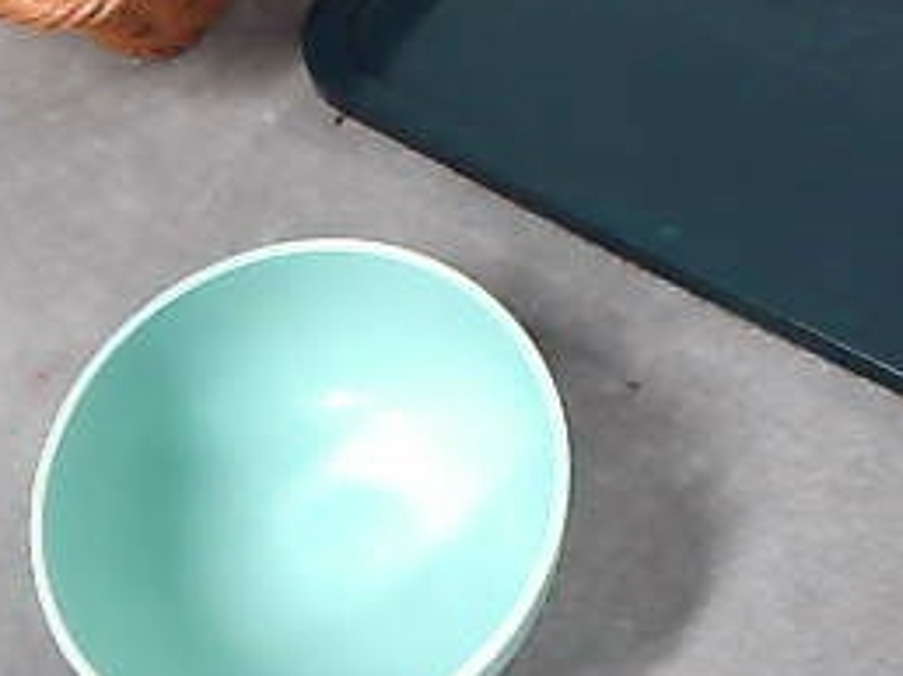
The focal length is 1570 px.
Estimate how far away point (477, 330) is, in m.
0.353
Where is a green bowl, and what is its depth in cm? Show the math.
Pixel: (299, 488)
Endpoints: (33, 500), (565, 500)
Span in pixels = 565 - 33 = 532 px
Real span ~ 12.3 cm
Depth = focal length * real span / span in pixels = 1570 * 12.3 / 532 = 36.3 cm
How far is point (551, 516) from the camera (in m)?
0.332
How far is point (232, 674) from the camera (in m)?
0.373
